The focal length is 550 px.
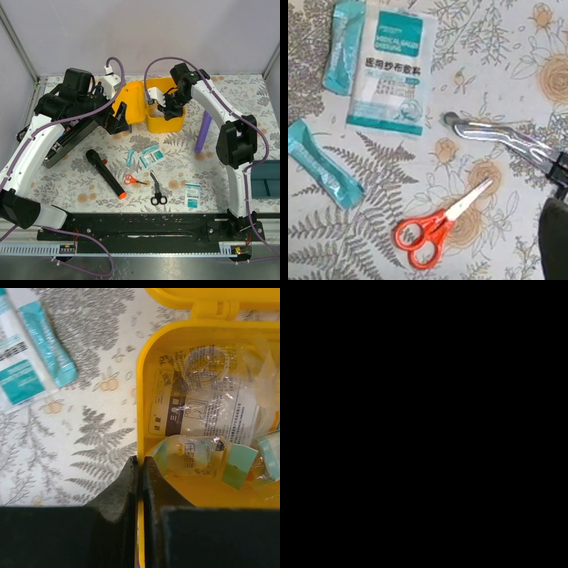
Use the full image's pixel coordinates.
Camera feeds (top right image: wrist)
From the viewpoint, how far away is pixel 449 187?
1.450ft

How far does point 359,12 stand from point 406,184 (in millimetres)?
139

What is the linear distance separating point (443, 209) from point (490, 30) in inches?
5.94

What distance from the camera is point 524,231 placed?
1.497ft

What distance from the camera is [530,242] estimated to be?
0.457 metres

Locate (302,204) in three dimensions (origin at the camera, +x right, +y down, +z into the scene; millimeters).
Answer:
(-95, 49, 412)

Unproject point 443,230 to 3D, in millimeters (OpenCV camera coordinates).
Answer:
(11, 71, 437)

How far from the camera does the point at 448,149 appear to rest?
443mm

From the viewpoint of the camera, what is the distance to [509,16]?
0.462 metres

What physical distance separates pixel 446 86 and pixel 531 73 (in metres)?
0.074

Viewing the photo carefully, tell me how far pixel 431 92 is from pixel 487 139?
2.32 inches

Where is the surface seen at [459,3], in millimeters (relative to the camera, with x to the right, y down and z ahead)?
(24, -111, 451)

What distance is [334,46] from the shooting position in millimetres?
418

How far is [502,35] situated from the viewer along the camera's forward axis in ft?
1.508

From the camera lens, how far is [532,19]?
18.38 inches

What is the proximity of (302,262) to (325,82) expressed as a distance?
13.7 centimetres

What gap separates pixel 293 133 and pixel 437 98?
0.117 metres

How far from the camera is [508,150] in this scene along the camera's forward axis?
1.496ft
